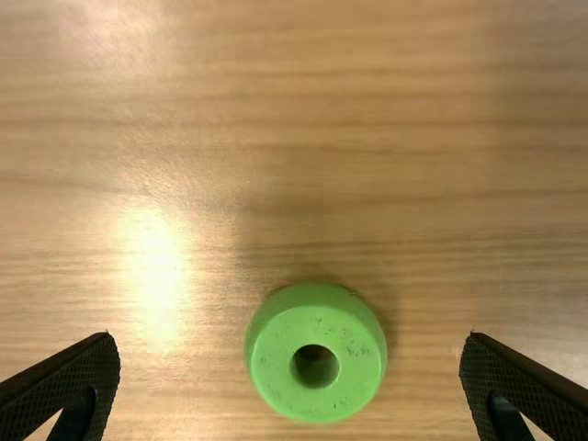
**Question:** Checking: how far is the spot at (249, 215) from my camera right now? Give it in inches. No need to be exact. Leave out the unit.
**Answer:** 5

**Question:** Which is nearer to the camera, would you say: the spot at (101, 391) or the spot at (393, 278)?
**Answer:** spot at (101, 391)

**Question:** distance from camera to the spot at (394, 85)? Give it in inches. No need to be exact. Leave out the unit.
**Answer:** 5

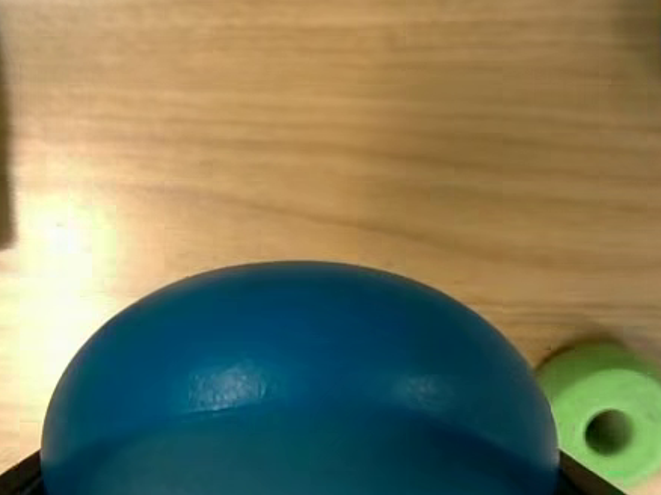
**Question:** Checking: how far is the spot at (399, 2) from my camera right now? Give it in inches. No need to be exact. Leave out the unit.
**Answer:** 8

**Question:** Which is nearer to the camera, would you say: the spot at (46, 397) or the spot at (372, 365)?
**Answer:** spot at (372, 365)

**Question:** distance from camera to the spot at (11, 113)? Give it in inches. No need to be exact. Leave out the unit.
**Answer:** 8

